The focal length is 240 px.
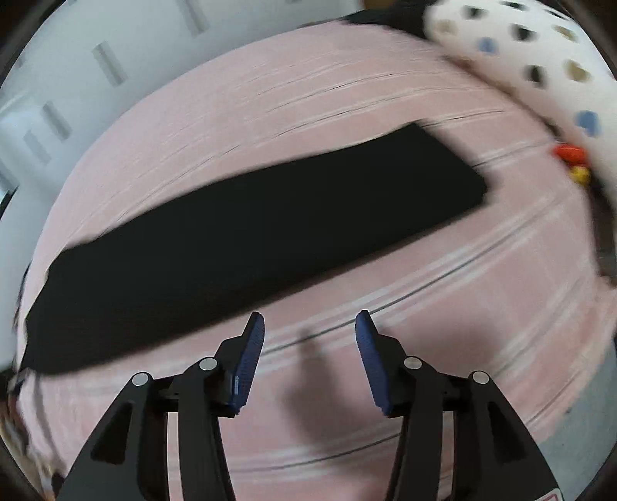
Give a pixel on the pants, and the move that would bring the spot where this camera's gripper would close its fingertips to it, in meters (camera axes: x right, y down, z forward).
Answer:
(247, 247), offset (-0.045, -0.044, 0.033)

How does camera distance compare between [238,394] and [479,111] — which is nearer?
[238,394]

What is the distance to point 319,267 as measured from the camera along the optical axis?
5.78 inches

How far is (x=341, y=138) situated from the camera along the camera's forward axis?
200mm

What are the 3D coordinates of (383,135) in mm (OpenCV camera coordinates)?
(66, -112, 192)

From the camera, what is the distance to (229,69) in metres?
0.455

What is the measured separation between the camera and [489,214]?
0.135 meters

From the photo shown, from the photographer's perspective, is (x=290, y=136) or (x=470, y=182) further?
(x=290, y=136)

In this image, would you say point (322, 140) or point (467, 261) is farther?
point (322, 140)

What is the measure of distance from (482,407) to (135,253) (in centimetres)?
26.7

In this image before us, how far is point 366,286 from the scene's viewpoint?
13.6cm

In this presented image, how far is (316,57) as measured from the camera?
349 millimetres

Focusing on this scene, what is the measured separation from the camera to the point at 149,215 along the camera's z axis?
0.209 m

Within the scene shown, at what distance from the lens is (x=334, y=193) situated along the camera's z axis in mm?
169

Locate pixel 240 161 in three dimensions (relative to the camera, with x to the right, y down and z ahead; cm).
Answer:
(-6.9, -9.4, 21.3)

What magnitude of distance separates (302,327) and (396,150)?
0.158 metres

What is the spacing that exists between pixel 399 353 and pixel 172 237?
0.636 feet

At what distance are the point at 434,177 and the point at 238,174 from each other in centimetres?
16.8
